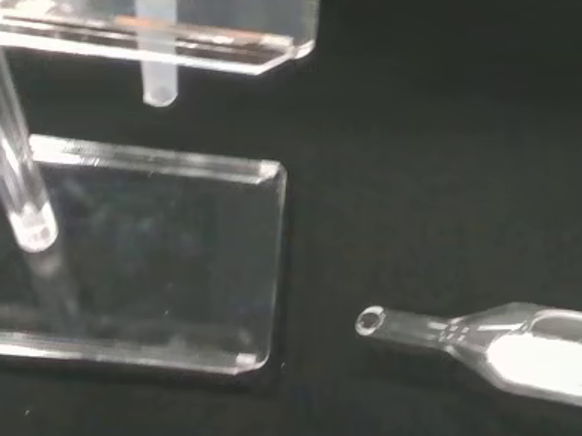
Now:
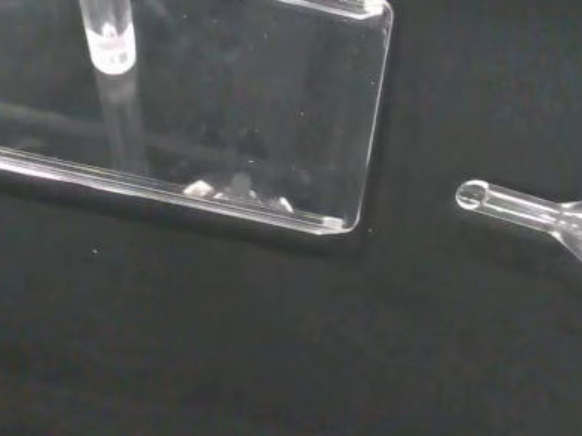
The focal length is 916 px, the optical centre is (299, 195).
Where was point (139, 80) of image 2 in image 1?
[63, 254]
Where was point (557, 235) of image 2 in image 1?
[450, 349]
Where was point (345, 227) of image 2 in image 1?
[257, 364]
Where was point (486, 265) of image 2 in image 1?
[392, 384]
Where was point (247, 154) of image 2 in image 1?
[164, 307]
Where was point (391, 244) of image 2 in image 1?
[302, 374]
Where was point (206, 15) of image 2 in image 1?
[121, 192]
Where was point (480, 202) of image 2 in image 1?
[375, 327]
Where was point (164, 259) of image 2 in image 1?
[92, 412]
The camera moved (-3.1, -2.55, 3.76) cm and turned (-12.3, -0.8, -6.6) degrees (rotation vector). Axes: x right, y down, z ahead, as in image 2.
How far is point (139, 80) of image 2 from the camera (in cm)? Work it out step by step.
Same point in image 1: (63, 254)
Lens distortion: small
Corrected for the turn = (63, 254) rotated by (12.3, 0.8, 6.6) degrees = (80, 30)
Disparity in x = 80 - 139 = -59 px
Pixels from centre = 80 - 299 = -219 px
Depth = (focal length * move right - pixels from centre * move ahead) / disparity = (916 * (-3.1) - (-219) * 3.76) / (-59) = (-2839.6 - (-823.44)) / (-59) = -2016.16 / (-59) = 34.2 cm
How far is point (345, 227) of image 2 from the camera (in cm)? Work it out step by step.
Same point in image 1: (257, 364)
Lens distortion: small
Corrected for the turn = (257, 364) rotated by (12.3, 0.8, 6.6) degrees = (263, 161)
Disparity in x = 263 - 345 = -82 px
Pixels from centre = 263 - 299 = -36 px
Depth = (focal length * move right - pixels from centre * move ahead) / disparity = (916 * (-3.1) - (-36) * 3.76) / (-82) = (-2839.6 - (-135.36)) / (-82) = -2704.24 / (-82) = 33.0 cm
